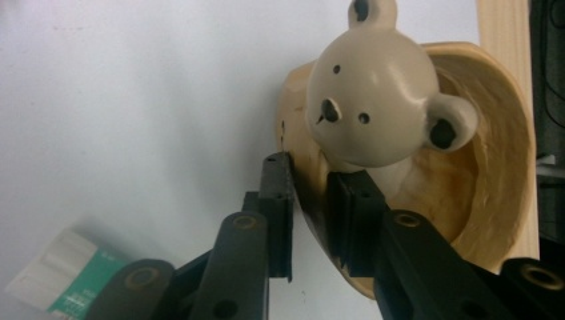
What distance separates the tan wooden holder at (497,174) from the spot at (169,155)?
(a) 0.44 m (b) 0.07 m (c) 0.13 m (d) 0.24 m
(c)
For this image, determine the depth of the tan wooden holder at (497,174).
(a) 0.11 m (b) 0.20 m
(a)
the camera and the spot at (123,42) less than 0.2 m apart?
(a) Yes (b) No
(a)
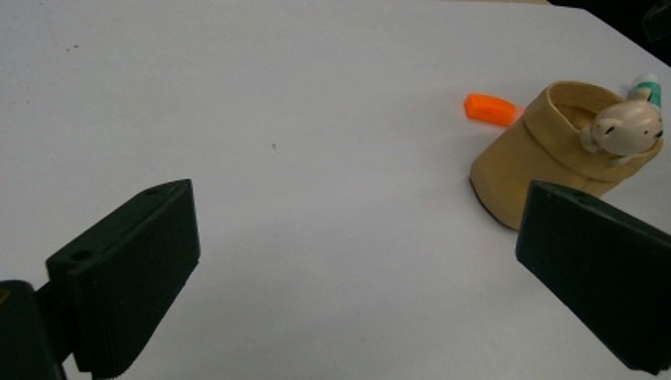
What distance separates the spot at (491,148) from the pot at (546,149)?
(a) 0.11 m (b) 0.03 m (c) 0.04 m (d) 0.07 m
(c)
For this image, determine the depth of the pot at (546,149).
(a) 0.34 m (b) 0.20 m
(b)
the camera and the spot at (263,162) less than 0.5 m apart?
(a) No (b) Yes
(b)
